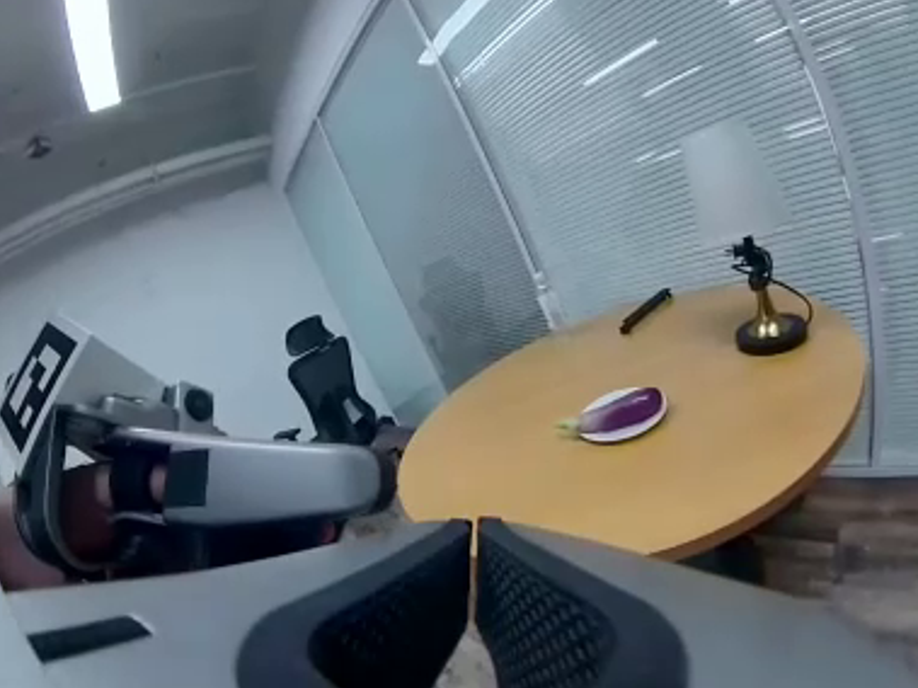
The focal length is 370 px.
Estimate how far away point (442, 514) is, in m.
0.550
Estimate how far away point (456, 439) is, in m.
0.800
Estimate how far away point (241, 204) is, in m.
2.694
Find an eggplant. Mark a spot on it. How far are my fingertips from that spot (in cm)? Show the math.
Where the fingertips would meet: pixel (457, 516), depth ≈ 10.7 cm
Eggplant: pixel (626, 410), depth ≈ 54.7 cm
Ahead = object depth - fingertip depth = 54.7 - 10.7 = 44.0 cm
Right of the fingertips ≈ 23.5 cm
Down from the fingertips ≈ 5.2 cm
Total distance = √(ahead² + right² + down²) = √(44.0² + 23.5² + 5.2²) = 50.2 cm
